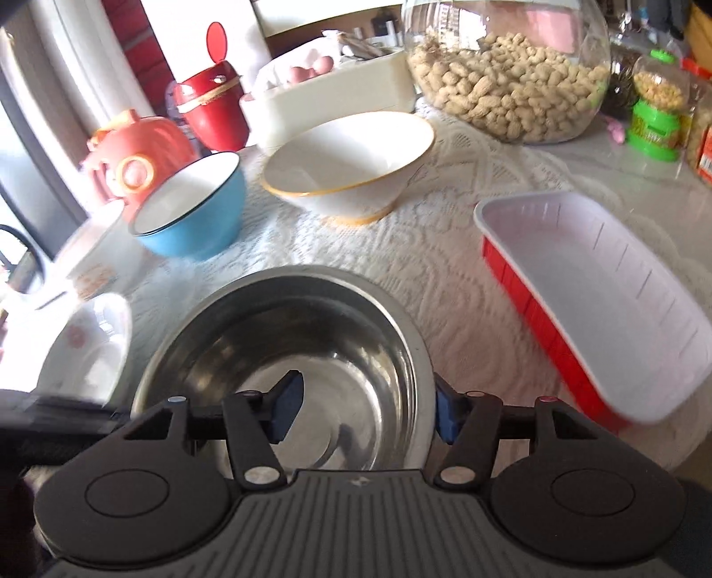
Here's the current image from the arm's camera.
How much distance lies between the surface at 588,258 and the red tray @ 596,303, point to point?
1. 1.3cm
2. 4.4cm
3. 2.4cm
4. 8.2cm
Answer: 2. 4.4cm
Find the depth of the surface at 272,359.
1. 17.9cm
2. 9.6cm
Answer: 1. 17.9cm
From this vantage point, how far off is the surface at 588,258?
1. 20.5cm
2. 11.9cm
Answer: 1. 20.5cm
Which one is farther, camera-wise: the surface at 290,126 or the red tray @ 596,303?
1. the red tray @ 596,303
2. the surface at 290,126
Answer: 2. the surface at 290,126
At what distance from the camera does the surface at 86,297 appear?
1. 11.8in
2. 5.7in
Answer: 1. 11.8in
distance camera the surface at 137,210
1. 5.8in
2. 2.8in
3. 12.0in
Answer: 3. 12.0in
